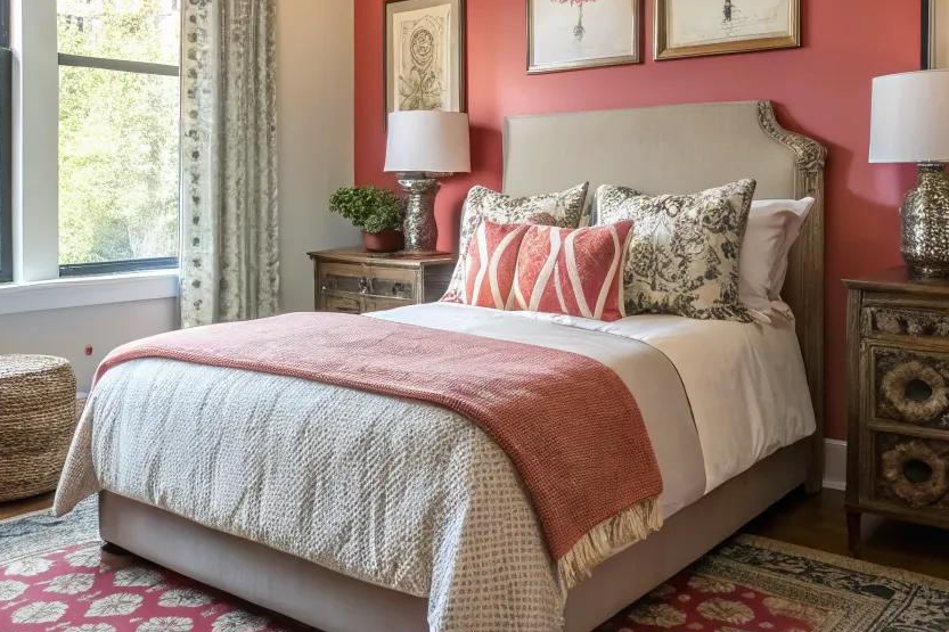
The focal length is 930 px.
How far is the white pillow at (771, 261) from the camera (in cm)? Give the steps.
Endpoints: (786, 199), (747, 308)
Physical span: about 40.1 cm
Span in pixels = sqrt((786 - 747)^2 + (308 - 199)^2) = 116 px
Distance from the camera = focal length * physical span / span in pixels = 930 * 40.1 / 116 = 321.5 cm
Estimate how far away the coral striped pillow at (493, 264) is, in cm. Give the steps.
Endpoints: (503, 224), (478, 307)
Physical span: about 30.8 cm
Span in pixels = sqrt((503 - 478)^2 + (307 - 224)^2) = 87 px
Distance from the camera = focal length * physical span / span in pixels = 930 * 30.8 / 87 = 329.2 cm
